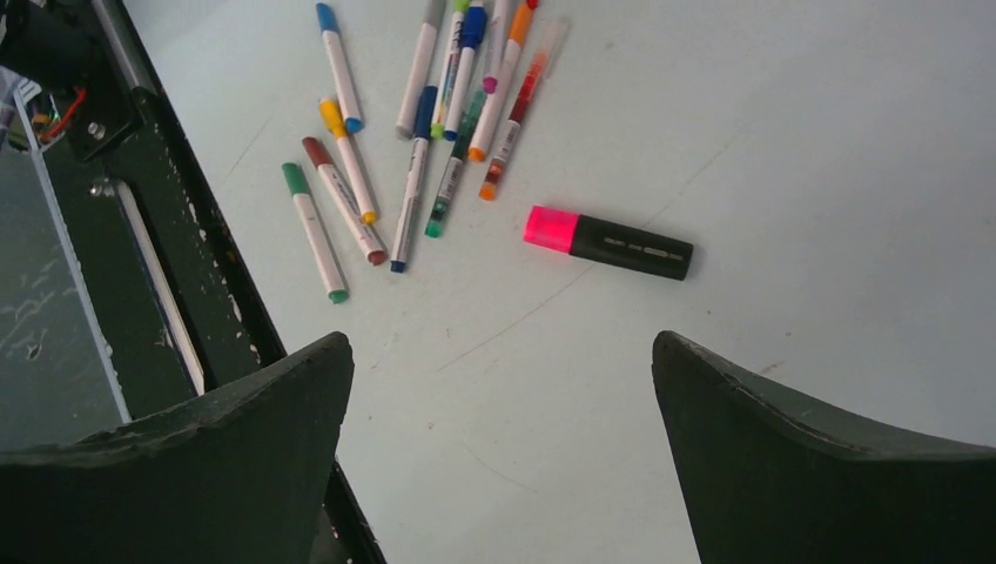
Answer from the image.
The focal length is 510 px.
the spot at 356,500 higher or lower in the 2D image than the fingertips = lower
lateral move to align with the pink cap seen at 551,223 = 3cm right
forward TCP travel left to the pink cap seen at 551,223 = 16cm
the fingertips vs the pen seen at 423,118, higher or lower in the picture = lower
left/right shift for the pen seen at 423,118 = 6cm left
